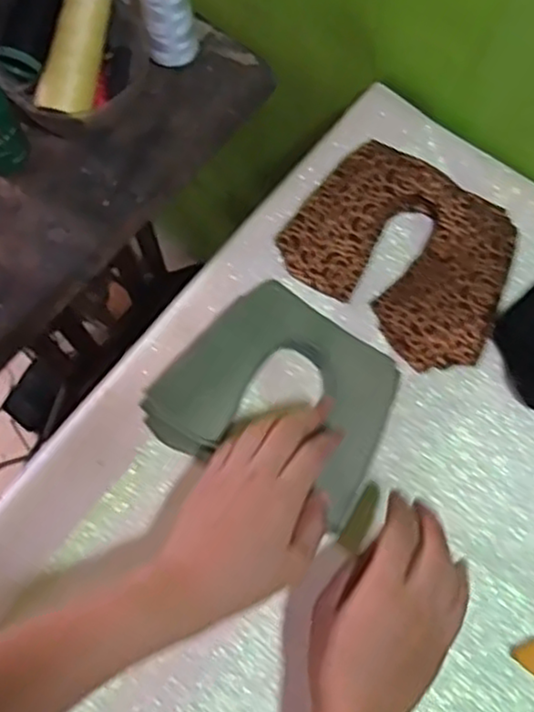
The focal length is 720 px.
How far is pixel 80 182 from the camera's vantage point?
59.3cm

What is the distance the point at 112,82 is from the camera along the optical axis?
0.614 m

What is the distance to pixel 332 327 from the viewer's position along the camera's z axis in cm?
54.0

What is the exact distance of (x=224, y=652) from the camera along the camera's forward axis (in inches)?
19.48

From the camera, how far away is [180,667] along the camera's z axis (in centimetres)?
49.2

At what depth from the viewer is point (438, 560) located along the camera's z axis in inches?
17.39

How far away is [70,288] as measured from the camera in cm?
58.7

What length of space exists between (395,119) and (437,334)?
193 millimetres

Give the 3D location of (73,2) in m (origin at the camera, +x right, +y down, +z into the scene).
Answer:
(-0.154, -0.281, 0.557)

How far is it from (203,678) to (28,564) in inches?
5.46

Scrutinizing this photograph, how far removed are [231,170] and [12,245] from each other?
535mm

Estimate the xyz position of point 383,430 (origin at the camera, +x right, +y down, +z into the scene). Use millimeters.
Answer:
(84, 53, 525)

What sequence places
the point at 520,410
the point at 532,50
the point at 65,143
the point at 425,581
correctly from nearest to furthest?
the point at 425,581, the point at 532,50, the point at 520,410, the point at 65,143

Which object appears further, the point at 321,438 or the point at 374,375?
the point at 374,375

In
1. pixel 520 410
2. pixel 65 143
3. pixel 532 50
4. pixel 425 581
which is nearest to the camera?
pixel 425 581

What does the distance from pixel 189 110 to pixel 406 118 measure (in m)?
0.189

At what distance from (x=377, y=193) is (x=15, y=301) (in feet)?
0.979

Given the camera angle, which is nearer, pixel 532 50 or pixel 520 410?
pixel 532 50

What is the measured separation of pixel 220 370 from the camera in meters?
0.526

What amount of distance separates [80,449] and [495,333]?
1.036 feet

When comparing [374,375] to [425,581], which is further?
[374,375]

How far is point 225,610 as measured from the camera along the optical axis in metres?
0.414

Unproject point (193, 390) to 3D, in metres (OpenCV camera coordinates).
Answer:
(-0.052, 0.024, 0.519)
